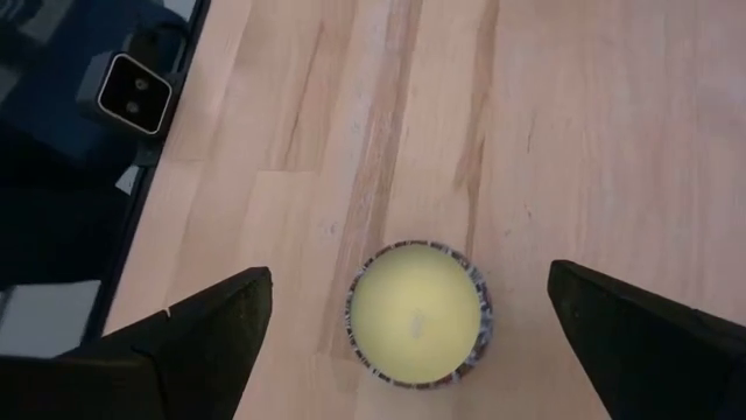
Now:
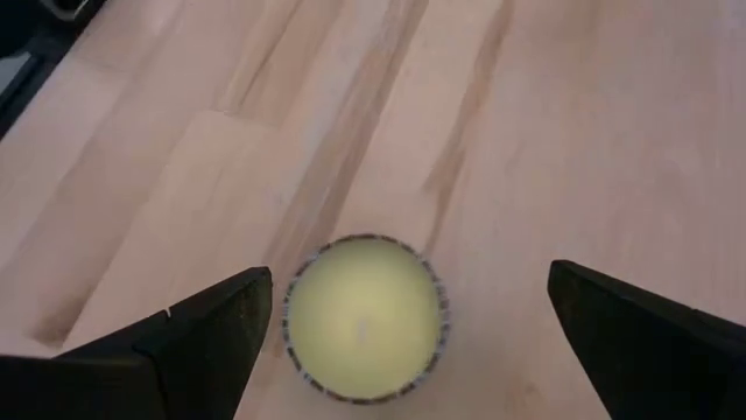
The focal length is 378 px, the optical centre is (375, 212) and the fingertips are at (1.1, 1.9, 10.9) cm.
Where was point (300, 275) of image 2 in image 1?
[354, 289]
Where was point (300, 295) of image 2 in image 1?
[358, 306]
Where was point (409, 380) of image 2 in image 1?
[464, 362]
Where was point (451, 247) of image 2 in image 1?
[489, 238]
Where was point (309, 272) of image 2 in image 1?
[361, 284]
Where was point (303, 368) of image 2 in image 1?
[371, 365]
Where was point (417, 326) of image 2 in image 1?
[460, 314]
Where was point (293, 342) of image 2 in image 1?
[359, 345]
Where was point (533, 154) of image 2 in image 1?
[549, 127]
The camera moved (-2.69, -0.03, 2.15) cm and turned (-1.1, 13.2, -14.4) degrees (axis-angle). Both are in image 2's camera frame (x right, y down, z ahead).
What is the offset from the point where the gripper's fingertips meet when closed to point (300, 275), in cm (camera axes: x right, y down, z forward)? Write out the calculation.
In image 1: (354, 289)
Lens distortion: small
Without the rotation = (354, 289) rotated by (1.1, -13.2, 14.4) degrees = (246, 266)
Parallax in x = 246 - 300 = -54 px
Pixels from centre = 246 - 375 = -129 px
Depth = (focal length × move right - pixels from centre × move ahead) / parallax = (378 × (-2.69) - (-129) × 2.15) / (-54) = (-1016.82 - (-277.35)) / (-54) = -739.47 / (-54) = 13.7 cm
Right of the camera = (x - centre x) × depth / focal length = (300 - 375) × 13.7 / 378 = -2.7 cm
Down from the camera = (y - centre y) × depth / focal length = (275 - 212) × 13.7 / 378 = 2.3 cm
Offset = (right, down, depth) - fingertips = (-2.7, 2.3, 13.7) - (1.1, 1.9, 10.9) = (-3.8, 0.4, 2.8) cm
If I closed now, would that point be between the fingertips? no
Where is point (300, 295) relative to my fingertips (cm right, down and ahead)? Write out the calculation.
In image 1: (358, 306)
Lens distortion: small
Without the rotation = (358, 306) rotated by (1.1, -13.2, 14.4) degrees = (246, 284)
Parallax in x = 246 - 300 = -54 px
Pixels from centre = 246 - 375 = -129 px
Depth = (focal length × move right - pixels from centre × move ahead) / parallax = (378 × (-2.69) - (-129) × 2.15) / (-54) = (-1016.82 - (-277.35)) / (-54) = -739.47 / (-54) = 13.7 cm
Right of the camera = (x - centre x) × depth / focal length = (300 - 375) × 13.7 / 378 = -2.7 cm
Down from the camera = (y - centre y) × depth / focal length = (295 - 212) × 13.7 / 378 = 3.0 cm
Offset = (right, down, depth) - fingertips = (-2.7, 3.0, 13.7) - (1.1, 1.9, 10.9) = (-3.8, 1.1, 2.8) cm
If I closed now, would that point be between the fingertips? no
